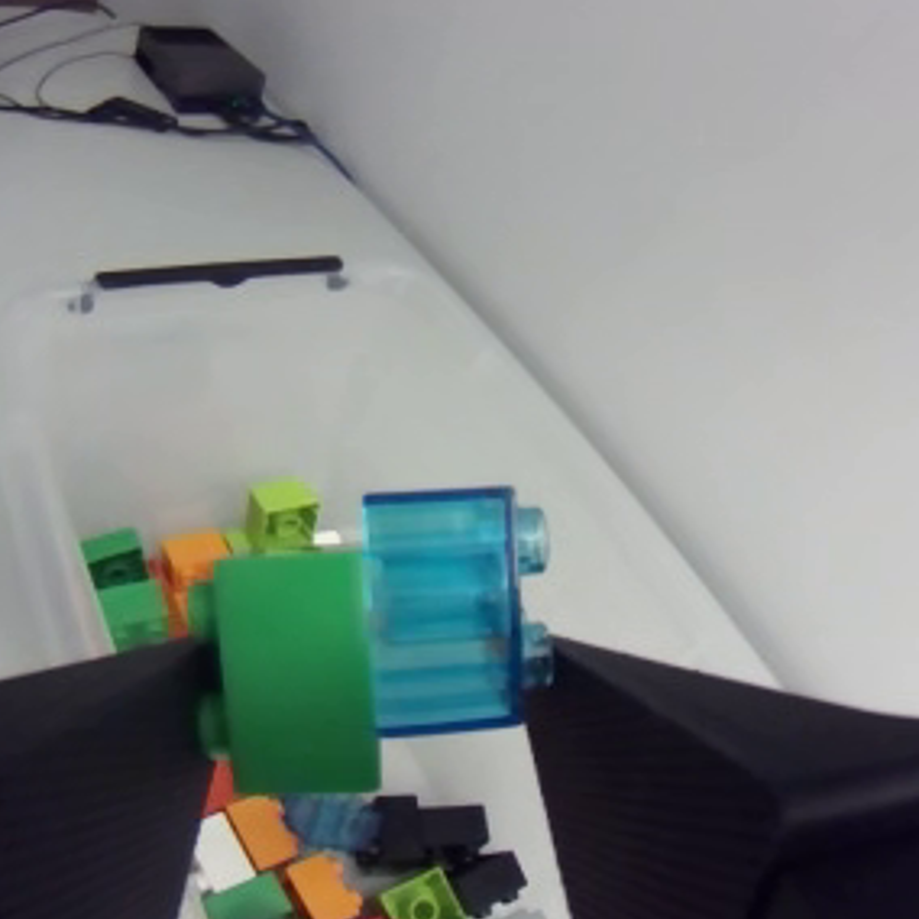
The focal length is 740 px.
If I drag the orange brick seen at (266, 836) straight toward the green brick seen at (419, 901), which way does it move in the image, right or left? Right
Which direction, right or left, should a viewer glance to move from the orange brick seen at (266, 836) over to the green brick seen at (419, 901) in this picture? Right
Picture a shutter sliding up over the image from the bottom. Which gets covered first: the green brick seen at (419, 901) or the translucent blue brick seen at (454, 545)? The green brick
